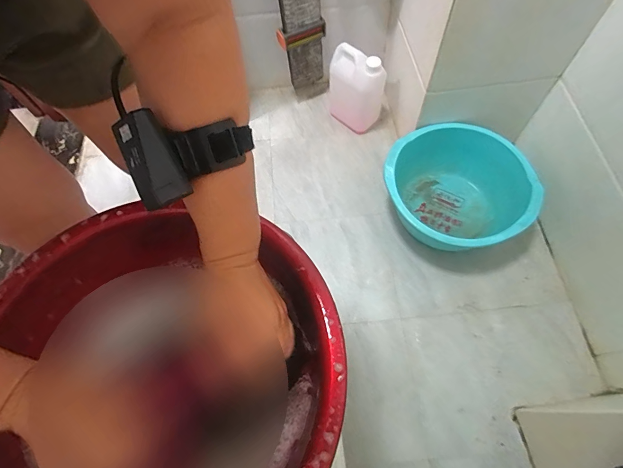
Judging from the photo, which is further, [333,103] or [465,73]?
[333,103]

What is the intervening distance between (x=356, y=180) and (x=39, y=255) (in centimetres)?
81.4

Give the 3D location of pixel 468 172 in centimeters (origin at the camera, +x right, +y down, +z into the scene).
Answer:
(42.7, -16.7, 98.3)

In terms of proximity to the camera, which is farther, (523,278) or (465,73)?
(523,278)

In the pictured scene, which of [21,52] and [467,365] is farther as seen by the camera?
[467,365]

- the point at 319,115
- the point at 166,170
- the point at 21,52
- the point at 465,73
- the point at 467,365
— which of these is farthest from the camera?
the point at 319,115

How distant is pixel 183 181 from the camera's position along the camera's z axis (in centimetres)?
27.7

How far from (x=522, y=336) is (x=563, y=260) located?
214 millimetres

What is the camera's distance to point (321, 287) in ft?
1.202

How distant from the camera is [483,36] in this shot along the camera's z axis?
653 mm

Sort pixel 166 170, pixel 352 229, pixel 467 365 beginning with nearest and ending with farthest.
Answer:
pixel 166 170, pixel 467 365, pixel 352 229

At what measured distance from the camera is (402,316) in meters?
0.901

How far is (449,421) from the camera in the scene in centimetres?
79.4

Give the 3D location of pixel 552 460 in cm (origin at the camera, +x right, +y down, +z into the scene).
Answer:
(48.2, 45.2, 72.5)

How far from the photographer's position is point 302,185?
42.09 inches

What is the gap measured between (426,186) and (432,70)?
0.326m

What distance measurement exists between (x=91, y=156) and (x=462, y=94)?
1.131m

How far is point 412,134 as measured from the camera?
35.86 inches

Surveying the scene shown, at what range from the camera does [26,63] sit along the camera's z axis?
1.371 feet

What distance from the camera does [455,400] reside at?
2.663 feet

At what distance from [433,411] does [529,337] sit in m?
0.287

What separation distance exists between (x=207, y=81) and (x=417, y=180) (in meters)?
0.887

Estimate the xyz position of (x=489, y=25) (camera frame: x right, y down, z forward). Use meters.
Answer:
(0.315, -0.368, 0.641)
